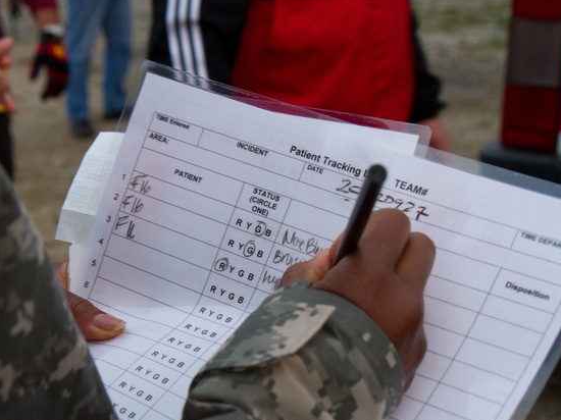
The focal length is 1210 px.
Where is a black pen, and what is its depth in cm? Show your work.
Pixel: (360, 212)
Endpoints: (333, 265), (381, 165)
Span in pixels = √((381 - 333)² + (265 - 165)²) = 111 px
Actual span ≈ 6.3 cm
Depth = focal length × actual span / span in pixels = 1210 × 6.3 / 111 = 68.7 cm
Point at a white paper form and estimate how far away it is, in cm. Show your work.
Pixel: (281, 214)
Endpoints: (109, 190), (533, 377)
Span in pixels = √((533 - 109)² + (377 - 190)²) = 463 px
Actual span ≈ 30.2 cm
Depth = focal length × actual span / span in pixels = 1210 × 30.2 / 463 = 78.9 cm
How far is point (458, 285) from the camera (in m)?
0.755
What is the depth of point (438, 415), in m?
0.727
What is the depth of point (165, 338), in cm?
81.4
